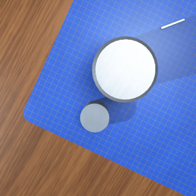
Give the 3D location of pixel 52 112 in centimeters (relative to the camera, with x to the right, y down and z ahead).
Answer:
(-7.0, 2.2, 41.8)

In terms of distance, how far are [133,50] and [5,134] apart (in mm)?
249

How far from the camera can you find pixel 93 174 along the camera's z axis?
429 mm

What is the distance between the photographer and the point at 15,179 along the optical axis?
43.3cm

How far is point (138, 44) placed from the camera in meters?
0.295

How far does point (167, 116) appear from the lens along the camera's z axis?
41.5 centimetres

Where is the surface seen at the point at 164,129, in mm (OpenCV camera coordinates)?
(103, 49, 417)

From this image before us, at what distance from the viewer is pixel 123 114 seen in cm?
41.6

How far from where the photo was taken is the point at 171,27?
39.9 cm

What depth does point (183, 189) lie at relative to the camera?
0.428 metres

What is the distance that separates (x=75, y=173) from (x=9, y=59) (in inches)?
8.02

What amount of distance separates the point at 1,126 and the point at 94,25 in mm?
213

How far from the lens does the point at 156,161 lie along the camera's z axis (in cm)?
42.4

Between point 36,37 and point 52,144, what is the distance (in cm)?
16.7
